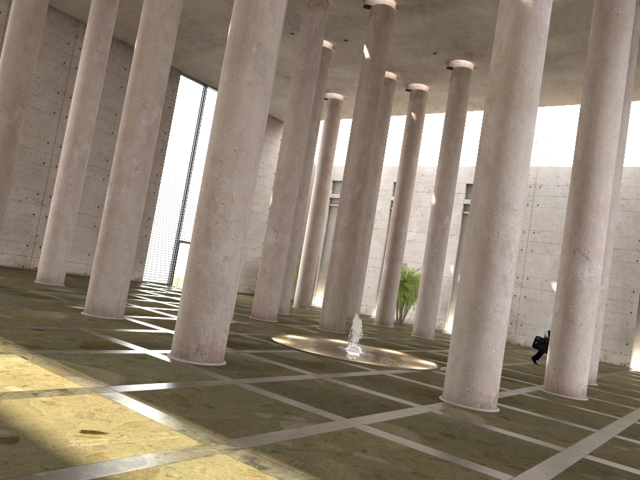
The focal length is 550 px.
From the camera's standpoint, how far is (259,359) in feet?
30.6

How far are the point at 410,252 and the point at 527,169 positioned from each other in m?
20.5

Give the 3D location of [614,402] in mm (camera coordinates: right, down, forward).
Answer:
(5987, 3295, 11261)

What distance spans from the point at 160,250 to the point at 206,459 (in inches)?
951

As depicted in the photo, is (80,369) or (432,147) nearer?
(80,369)

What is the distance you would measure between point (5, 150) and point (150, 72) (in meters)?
5.04

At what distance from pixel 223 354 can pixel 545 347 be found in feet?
40.0

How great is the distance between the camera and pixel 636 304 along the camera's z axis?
22.3 meters

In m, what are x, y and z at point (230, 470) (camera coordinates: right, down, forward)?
(-0.65, 1.68, 4.03)

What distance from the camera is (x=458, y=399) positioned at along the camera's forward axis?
8.07 m

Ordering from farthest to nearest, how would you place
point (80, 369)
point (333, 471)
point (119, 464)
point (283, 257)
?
point (283, 257), point (80, 369), point (333, 471), point (119, 464)

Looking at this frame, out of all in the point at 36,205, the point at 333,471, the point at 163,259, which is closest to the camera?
the point at 333,471

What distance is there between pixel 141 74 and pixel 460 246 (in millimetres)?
19390

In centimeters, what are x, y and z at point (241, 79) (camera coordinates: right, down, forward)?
(-117, -240, 827)

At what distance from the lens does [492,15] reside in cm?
1737

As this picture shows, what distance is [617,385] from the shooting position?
47.9 ft

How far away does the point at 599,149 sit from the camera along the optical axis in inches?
439

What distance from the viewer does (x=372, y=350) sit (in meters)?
13.4

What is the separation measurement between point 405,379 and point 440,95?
18.0m

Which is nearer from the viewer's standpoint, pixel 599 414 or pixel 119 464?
pixel 119 464

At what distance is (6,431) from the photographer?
4.08m

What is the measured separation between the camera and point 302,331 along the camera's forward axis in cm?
1529
